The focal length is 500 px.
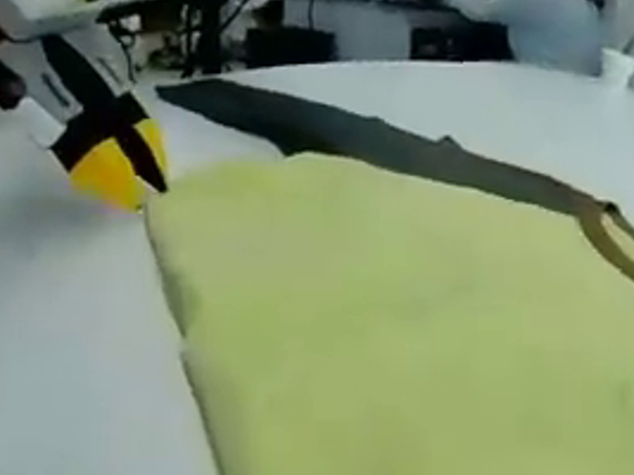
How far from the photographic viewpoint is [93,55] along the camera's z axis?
286 millimetres

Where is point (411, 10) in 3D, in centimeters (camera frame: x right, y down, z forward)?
(38.8, -101.8, 202.3)

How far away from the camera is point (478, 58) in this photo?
2.171m

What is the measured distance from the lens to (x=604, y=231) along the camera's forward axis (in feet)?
0.966

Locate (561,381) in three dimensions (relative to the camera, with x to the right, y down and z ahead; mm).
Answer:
(99, 53, 179)

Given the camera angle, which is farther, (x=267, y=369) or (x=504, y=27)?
(x=504, y=27)

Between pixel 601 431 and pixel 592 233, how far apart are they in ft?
0.553

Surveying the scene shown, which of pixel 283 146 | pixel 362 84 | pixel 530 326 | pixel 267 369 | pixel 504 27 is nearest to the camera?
pixel 267 369

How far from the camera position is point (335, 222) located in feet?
0.915

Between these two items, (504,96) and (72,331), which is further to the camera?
(504,96)

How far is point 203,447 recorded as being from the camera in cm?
15.4

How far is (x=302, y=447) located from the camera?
6.04 inches

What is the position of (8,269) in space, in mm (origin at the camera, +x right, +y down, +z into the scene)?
(-176, 7, 249)

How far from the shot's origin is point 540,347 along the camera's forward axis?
0.638ft

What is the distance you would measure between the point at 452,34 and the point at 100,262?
2196 millimetres

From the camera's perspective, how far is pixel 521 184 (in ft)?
1.131

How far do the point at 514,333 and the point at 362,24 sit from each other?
2.344 meters

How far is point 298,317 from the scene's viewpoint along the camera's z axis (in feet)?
0.694

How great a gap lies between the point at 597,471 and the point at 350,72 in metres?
0.587

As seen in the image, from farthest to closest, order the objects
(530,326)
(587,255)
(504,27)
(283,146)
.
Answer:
(504,27), (283,146), (587,255), (530,326)

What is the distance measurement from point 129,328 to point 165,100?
0.376m

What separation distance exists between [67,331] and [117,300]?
2.8cm

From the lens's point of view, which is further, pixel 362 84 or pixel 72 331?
pixel 362 84
